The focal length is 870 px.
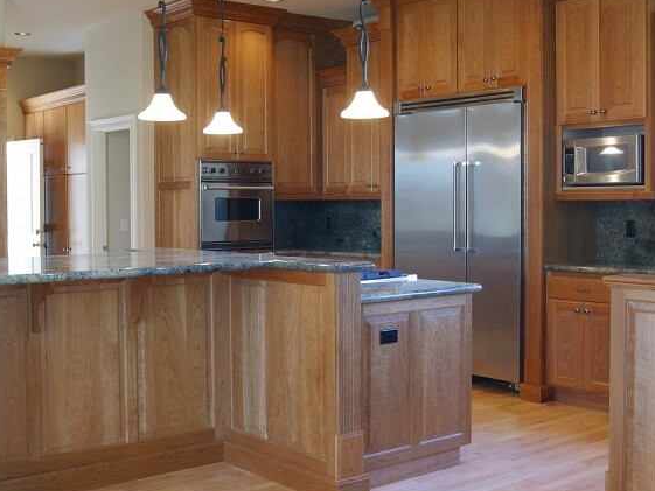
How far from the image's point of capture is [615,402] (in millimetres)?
3195

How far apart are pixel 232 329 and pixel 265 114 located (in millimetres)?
3023

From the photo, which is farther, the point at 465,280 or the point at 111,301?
the point at 465,280

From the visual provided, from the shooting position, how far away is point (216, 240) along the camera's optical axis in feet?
21.3

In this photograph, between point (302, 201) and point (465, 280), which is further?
point (302, 201)

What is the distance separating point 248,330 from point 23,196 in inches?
222

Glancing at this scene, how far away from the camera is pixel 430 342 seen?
405cm

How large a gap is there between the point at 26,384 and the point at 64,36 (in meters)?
5.11

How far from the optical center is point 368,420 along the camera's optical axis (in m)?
3.82

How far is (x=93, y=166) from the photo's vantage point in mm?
7482

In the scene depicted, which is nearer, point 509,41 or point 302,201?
point 509,41

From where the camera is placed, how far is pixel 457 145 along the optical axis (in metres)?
5.83

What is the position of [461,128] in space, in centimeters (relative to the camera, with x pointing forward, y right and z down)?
(579, 88, -77)

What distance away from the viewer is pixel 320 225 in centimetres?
753

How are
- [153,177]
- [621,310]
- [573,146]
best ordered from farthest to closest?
1. [153,177]
2. [573,146]
3. [621,310]

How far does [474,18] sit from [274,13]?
1.79 m

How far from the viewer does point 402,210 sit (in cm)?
617

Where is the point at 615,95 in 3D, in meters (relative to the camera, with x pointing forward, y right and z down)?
(5.18, 1.68, -0.88)

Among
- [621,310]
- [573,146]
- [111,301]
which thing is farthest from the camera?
[573,146]

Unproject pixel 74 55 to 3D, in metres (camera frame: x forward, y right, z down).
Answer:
(8.99, -2.66, -2.00)

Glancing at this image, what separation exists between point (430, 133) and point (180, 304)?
258cm

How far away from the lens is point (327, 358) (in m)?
3.65

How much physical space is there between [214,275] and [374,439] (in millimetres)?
1079
